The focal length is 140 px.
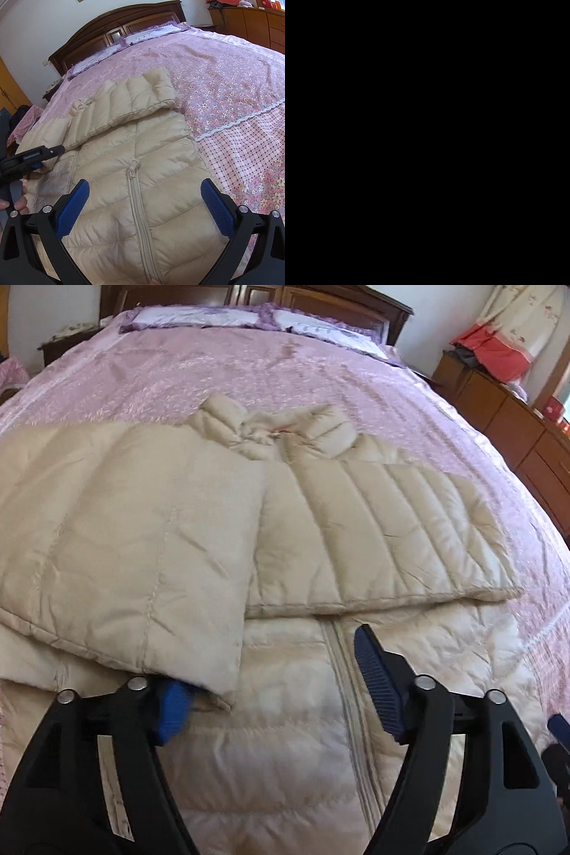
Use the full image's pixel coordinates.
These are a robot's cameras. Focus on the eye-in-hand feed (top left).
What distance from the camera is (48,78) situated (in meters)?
1.599

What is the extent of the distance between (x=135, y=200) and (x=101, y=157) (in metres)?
0.098

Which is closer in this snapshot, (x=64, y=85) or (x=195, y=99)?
(x=195, y=99)

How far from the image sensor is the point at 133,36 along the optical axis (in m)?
1.229

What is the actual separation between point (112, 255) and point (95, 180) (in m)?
0.108

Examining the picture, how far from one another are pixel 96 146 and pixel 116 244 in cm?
16.6

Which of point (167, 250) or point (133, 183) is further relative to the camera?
point (133, 183)

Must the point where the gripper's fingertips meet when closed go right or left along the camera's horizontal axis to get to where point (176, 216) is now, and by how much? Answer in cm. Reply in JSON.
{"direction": "right", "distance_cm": 2.9}

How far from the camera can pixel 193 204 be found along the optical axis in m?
0.112

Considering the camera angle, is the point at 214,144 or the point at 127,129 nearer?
the point at 214,144

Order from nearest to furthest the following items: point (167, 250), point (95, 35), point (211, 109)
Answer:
point (167, 250) → point (211, 109) → point (95, 35)

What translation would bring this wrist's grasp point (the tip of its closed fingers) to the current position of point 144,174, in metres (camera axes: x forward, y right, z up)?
(0.028, -0.001, 0.000)

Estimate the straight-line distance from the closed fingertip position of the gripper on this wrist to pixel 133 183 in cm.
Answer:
3.1

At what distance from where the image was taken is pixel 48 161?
0.237 metres

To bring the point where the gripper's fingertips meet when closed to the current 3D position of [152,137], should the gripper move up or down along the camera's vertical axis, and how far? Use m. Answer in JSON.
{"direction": "up", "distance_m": 0.045}

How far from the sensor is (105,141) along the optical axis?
0.747 ft

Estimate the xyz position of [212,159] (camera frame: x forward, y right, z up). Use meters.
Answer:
(0.152, 0.087, -0.021)

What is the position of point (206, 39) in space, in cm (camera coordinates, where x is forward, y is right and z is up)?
(59.0, 39.3, 64.7)

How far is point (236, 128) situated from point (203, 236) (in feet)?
0.505

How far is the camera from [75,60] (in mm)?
1462

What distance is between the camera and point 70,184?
0.200 meters

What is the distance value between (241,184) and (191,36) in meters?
1.079

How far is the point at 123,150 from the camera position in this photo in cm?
19.7

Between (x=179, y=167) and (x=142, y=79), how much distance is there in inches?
9.09

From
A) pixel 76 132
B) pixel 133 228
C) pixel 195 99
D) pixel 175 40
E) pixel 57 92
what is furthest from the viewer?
pixel 57 92

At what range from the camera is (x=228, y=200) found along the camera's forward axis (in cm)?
6.9

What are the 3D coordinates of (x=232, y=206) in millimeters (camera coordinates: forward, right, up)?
(63, 55, -39)
